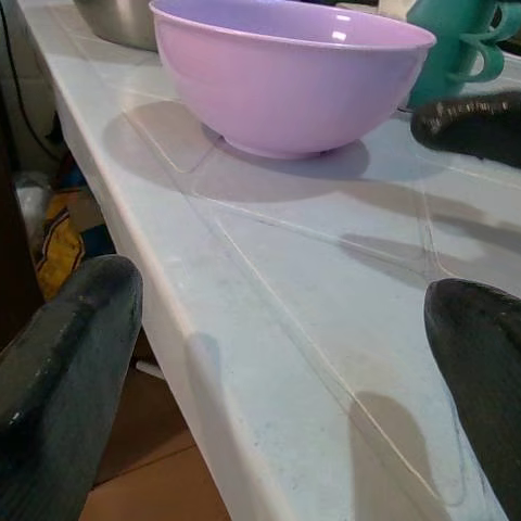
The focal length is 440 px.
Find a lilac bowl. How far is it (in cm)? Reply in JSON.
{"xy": [283, 71], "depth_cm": 17.9}
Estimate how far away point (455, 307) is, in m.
0.089
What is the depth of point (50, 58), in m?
0.357
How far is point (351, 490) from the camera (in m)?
0.099
